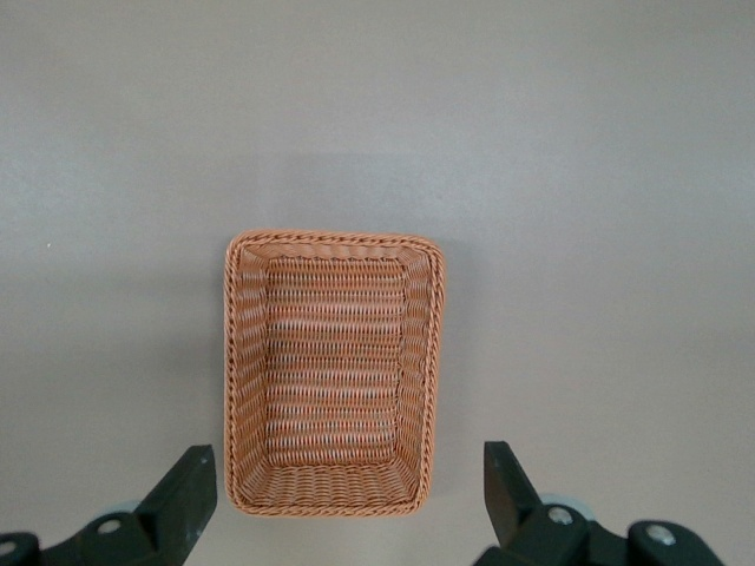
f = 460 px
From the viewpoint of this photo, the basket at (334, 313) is 572 millimeters away.
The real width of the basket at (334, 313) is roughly 243 millimeters.
